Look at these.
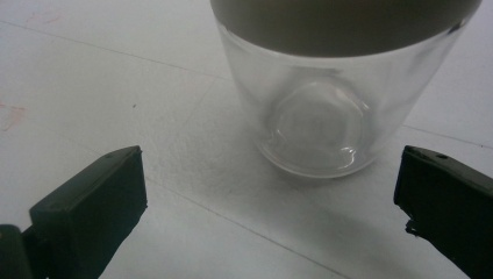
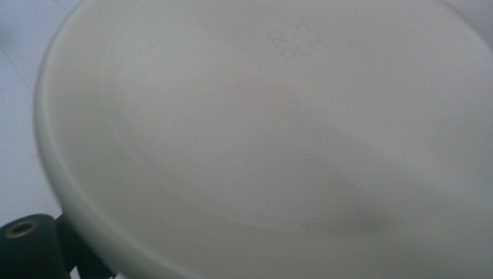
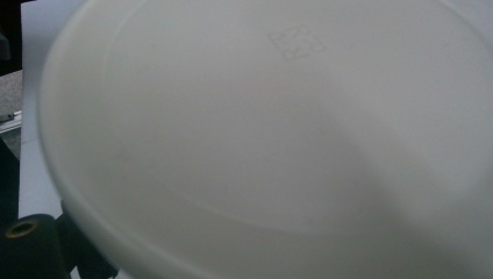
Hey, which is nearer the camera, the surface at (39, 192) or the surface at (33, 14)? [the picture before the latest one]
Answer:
Closer: the surface at (39, 192)
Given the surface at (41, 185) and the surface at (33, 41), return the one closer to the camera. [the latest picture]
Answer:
That would be the surface at (41, 185).
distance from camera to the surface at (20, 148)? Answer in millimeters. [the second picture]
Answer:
Estimated at 216 mm.
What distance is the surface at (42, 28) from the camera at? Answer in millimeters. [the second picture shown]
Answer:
About 344 mm from the camera.
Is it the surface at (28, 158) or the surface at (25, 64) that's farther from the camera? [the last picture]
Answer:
Looks like the surface at (25, 64).
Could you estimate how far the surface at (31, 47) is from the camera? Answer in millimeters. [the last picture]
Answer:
The camera is 290 mm from the surface at (31, 47).
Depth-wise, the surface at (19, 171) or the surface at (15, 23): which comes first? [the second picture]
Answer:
The nearer one is the surface at (19, 171).
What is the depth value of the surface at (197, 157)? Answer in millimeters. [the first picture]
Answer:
Maybe 165 mm.
